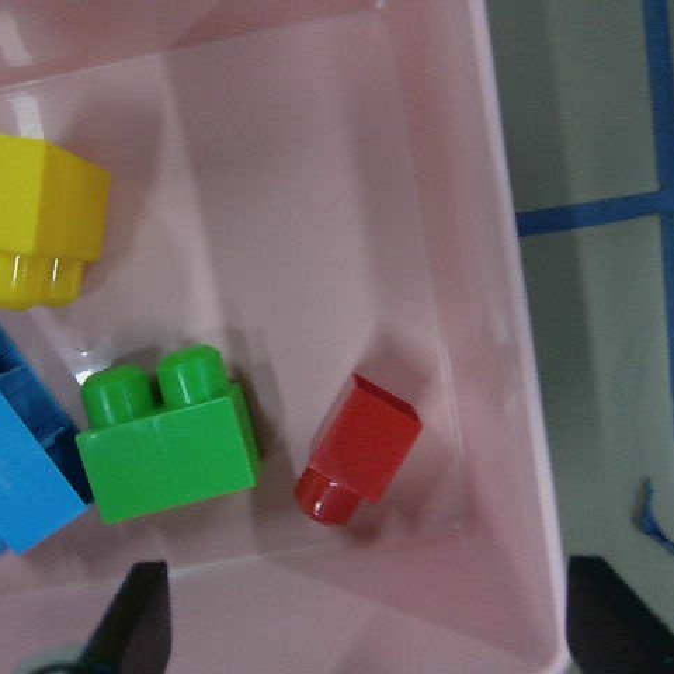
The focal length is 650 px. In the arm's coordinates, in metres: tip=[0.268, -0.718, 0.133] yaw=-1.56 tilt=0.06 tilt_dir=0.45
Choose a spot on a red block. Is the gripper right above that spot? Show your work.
Red block: at (361, 452)
Where the gripper would land: (353, 465)
Gap right in the picture ≈ 0.004 m
Gap up in the picture ≈ 0.005 m
Picture right, in the arm's axes = (cos(yaw), sin(yaw)) = (cos(-1.56), sin(-1.56)) = (0.011, -1.000)
Picture up, in the arm's axes = (-sin(yaw), cos(yaw)) = (1.000, 0.011)
Move = gap right · picture right + gap up · picture up = 0.004 · (0.011, -1.000) + 0.005 · (1.000, 0.011) = (0.005, -0.004) m
Target = tip + move = (0.268, -0.718) + (0.005, -0.004) = (0.273, -0.722) m
Length of the move = √(0.005² + (-0.004)²) = 0.006 m
Lined up (within 0.02 m)? 0.006 < 0.02, so yes
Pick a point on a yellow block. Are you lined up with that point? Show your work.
Yellow block: at (27, 202)
Where the gripper would land: (353, 465)
Gap right in the picture ≈ -0.110 m
Gap up in the picture ≈ 0.101 m
Picture right, in the arm's axes = (cos(yaw), sin(yaw)) = (cos(-1.56), sin(-1.56)) = (0.011, -1.000)
Picture up, in the arm's axes = (-sin(yaw), cos(yaw)) = (1.000, 0.011)
Move = gap right · picture right + gap up · picture up = -0.110 · (0.011, -1.000) + 0.101 · (1.000, 0.011) = (0.100, 0.111) m
Target = tip + move = (0.268, -0.718) + (0.100, 0.111) = (0.368, -0.607) m
Length of the move = √(0.100² + 0.111²) = 0.149 m
Lined up (within 0.02 m)? 0.149 ≥ 0.02, so no
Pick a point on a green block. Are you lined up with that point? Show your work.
Green block: at (155, 457)
Where the gripper would land: (353, 465)
Gap right in the picture ≈ -0.078 m
Gap up in the picture ≈ 0.006 m
Picture right, in the arm's axes = (cos(yaw), sin(yaw)) = (cos(-1.56), sin(-1.56)) = (0.011, -1.000)
Picture up, in the arm's axes = (-sin(yaw), cos(yaw)) = (1.000, 0.011)
Move = gap right · picture right + gap up · picture up = -0.078 · (0.011, -1.000) + 0.006 · (1.000, 0.011) = (0.005, 0.078) m
Target = tip + move = (0.268, -0.718) + (0.005, 0.078) = (0.273, -0.640) m
Length of the move = √(0.005² + 0.078²) = 0.078 m
Lined up (within 0.02 m)? 0.078 ≥ 0.02, so no
